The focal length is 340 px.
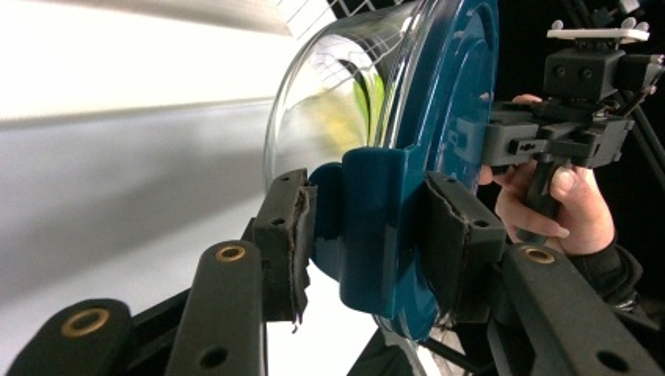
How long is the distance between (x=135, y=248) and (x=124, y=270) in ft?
0.047

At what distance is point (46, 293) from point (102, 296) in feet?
0.080

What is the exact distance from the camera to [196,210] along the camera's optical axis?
0.244 metres

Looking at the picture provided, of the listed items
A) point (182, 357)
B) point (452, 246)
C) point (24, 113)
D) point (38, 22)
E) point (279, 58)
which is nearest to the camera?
point (182, 357)

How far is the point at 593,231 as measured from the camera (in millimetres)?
260

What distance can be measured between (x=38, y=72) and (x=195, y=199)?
0.114 metres

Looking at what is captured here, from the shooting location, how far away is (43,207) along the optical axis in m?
0.179

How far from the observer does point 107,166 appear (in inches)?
8.30

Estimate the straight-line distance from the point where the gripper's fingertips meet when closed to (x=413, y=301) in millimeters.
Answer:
38

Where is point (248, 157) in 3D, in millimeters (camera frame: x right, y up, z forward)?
(-74, 27, 302)

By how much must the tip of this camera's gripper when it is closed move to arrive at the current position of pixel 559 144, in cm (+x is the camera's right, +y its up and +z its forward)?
(12.5, 3.3, 8.8)

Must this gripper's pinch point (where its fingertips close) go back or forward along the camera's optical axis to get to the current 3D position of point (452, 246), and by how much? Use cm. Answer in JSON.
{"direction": "back", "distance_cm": 3.4}

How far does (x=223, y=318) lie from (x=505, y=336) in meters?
0.054

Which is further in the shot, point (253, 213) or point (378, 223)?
point (253, 213)

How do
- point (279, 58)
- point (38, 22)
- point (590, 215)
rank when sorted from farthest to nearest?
point (279, 58) → point (590, 215) → point (38, 22)

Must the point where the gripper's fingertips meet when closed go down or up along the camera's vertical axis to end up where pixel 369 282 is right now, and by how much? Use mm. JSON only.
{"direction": "down", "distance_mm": 21}

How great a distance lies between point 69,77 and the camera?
0.668 ft

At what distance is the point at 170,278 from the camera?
0.696ft

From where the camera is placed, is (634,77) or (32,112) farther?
(634,77)

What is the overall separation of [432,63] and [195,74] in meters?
0.235

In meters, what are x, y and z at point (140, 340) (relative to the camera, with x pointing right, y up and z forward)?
(-0.035, -0.028, 0.061)

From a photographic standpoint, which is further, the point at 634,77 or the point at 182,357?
the point at 634,77

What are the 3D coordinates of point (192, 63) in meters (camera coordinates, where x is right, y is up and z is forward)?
(-0.116, 0.103, 0.280)

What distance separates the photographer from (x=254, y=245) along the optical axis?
2.85 inches

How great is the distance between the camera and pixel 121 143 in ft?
0.733

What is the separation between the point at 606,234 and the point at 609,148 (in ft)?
0.280

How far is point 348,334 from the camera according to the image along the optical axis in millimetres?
303
